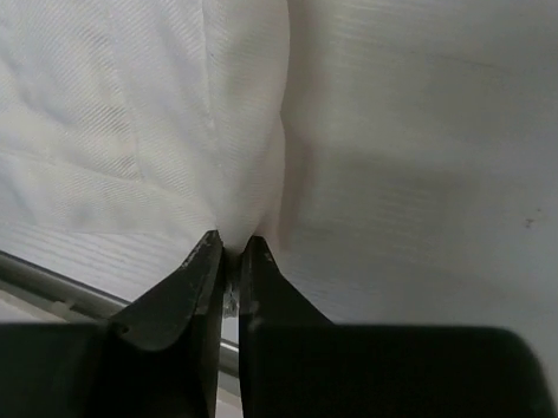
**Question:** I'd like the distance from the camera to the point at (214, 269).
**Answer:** 4.4 inches

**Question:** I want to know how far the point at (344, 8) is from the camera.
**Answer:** 4.3 inches

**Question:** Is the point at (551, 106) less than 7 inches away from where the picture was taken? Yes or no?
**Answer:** yes

